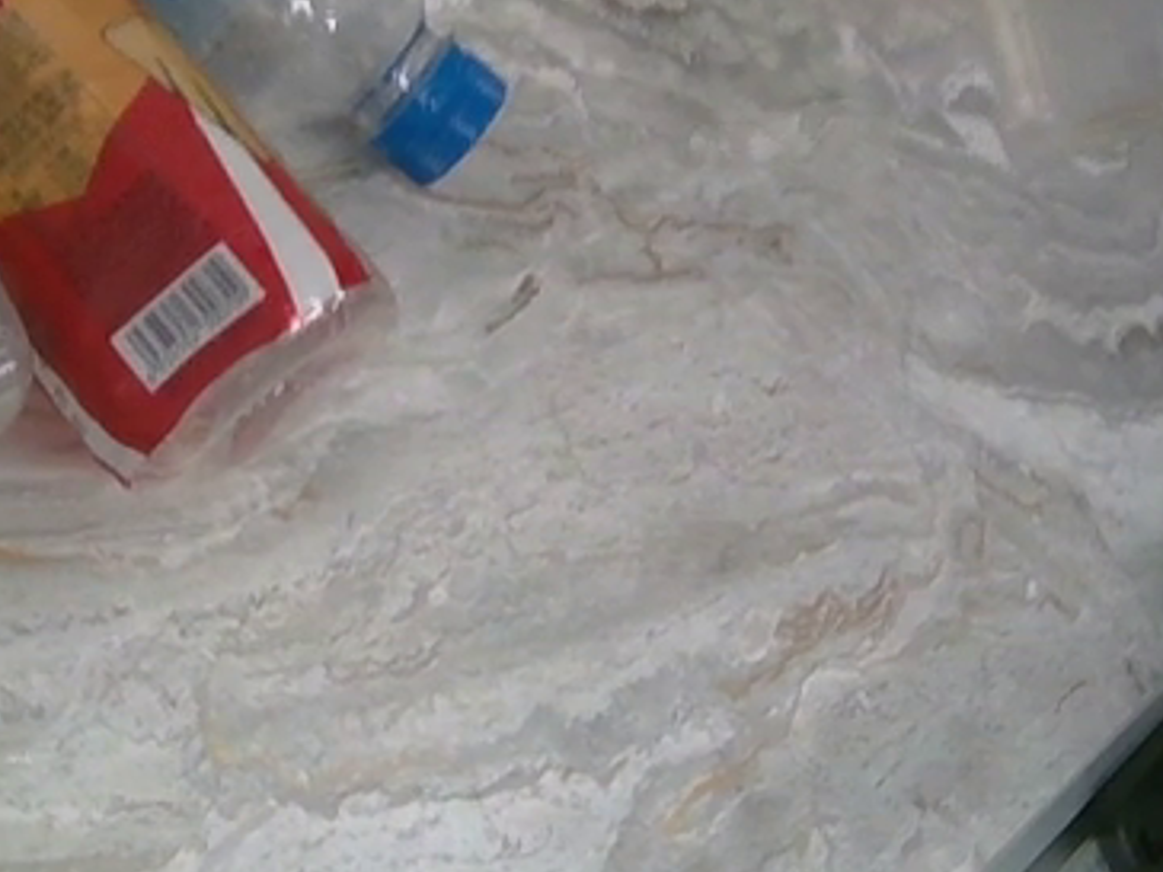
After a horizontal flip of the picture, would the red-labelled bottle at pixel (110,209) sit further to the left or right than the loose blue cap at pixel (439,110)?
Answer:
right
If a pointer landed on the red-labelled bottle at pixel (110,209) when it was meant for the loose blue cap at pixel (439,110), which direction would correct it, left or right?
Answer:
right
